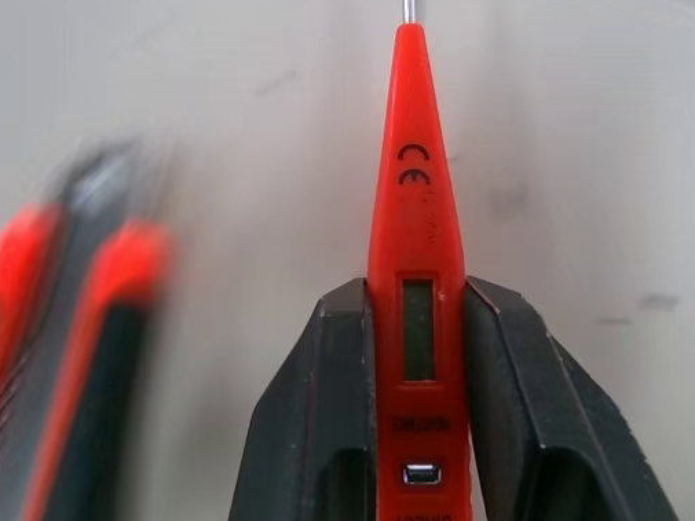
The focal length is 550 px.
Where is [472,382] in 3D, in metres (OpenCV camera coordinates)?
(0.019, 0.018, 0.080)

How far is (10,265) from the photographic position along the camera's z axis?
10.1cm

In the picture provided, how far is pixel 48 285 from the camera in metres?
0.103

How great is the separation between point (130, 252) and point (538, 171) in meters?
0.087

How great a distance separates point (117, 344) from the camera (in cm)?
9.8

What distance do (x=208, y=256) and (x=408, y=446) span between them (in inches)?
2.21

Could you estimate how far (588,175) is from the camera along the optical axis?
0.395 feet

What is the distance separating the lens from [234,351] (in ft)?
0.347

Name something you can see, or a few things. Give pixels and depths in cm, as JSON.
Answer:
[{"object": "knife", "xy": [46, 391], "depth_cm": 9.7}, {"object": "tester", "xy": [414, 253], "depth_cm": 8.7}]

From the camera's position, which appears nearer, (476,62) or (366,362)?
(366,362)

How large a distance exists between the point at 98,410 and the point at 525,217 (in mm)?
90

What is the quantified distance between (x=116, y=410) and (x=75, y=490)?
0.014 metres

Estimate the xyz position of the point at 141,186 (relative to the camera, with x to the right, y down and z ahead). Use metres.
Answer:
(-0.043, -0.016, 0.116)

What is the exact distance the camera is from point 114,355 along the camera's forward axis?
98 millimetres

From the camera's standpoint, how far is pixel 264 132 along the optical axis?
0.121m

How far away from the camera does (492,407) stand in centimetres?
7.2

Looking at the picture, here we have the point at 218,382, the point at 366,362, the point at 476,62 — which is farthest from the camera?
the point at 476,62

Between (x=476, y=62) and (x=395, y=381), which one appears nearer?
(x=395, y=381)
